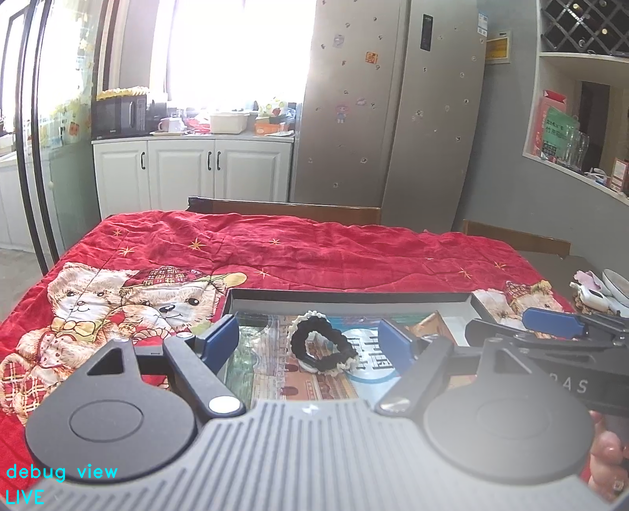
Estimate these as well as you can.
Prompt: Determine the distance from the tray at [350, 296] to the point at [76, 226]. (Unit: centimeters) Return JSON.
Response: {"answer_cm": 213}

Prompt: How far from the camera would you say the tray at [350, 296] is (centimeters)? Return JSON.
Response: {"answer_cm": 34}

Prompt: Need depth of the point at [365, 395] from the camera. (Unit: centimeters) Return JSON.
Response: {"answer_cm": 25}

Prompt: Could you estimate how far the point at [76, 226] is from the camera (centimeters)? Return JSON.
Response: {"answer_cm": 157}

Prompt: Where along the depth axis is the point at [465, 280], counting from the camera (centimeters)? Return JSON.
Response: {"answer_cm": 46}

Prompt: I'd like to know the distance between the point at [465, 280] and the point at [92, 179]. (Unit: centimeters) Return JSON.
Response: {"answer_cm": 228}

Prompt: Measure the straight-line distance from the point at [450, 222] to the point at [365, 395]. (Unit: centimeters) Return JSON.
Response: {"answer_cm": 151}

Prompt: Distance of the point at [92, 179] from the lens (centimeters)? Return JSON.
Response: {"answer_cm": 165}

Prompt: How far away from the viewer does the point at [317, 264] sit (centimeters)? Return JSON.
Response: {"answer_cm": 46}

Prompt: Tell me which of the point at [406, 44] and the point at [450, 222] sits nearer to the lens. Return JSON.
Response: {"answer": "point at [406, 44]"}

